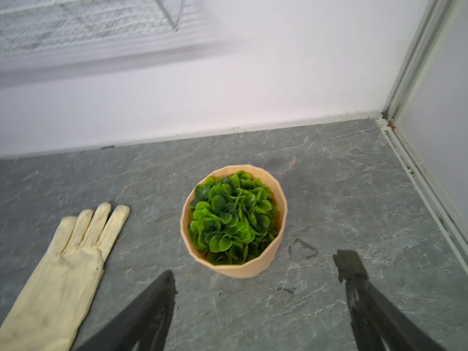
Input: Would you say the cream work glove near <45, 317> is less than 30 cm from the gripper's fingertips?
Output: no
